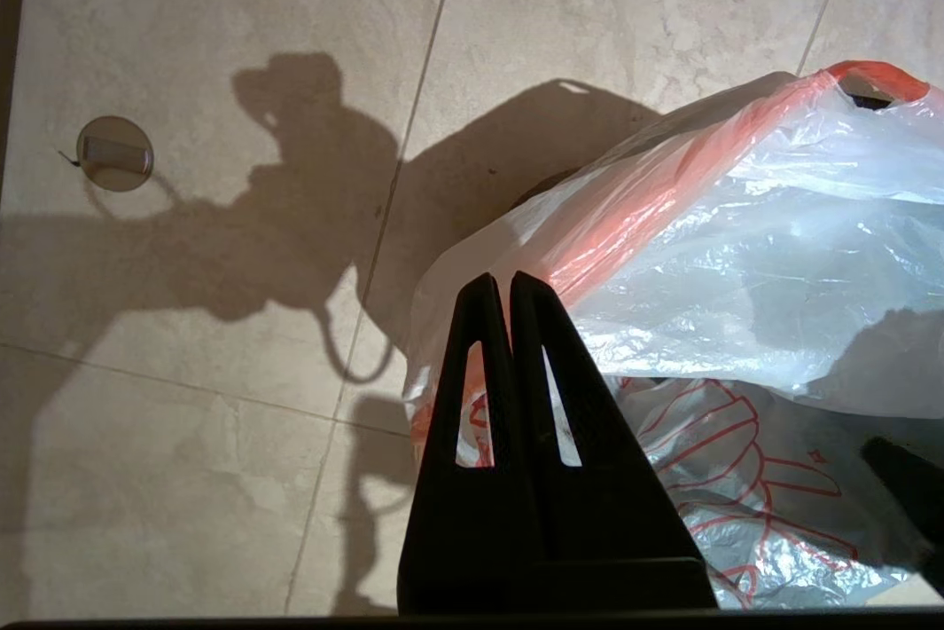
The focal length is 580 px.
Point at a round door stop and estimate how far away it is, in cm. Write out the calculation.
Position in the image: (113, 154)
Edges: (89, 179), (140, 128)
Apparent span = sqrt((140 - 89)**2 + (179 - 128)**2) = 72 px
Real span ~ 6.0 cm
Distance from the camera = focal length * real span / apparent span = 580 * 6.0 / 72 = 48.3 cm
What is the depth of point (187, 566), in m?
0.564
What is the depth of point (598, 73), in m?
0.486
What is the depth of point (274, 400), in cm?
53.0
